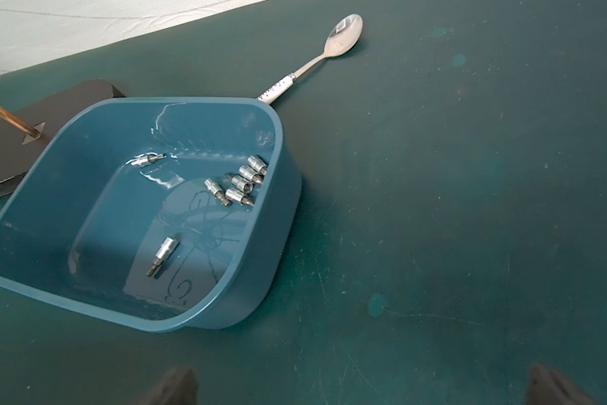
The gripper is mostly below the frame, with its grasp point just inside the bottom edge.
the spoon offset from gripper (L/R) = 0.011 m left.
the shallow blue plastic storage box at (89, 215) distance from fingertips = 0.359 m.
wrist frame vert delta from the gripper's centerline to the spoon = 0.062 m up.
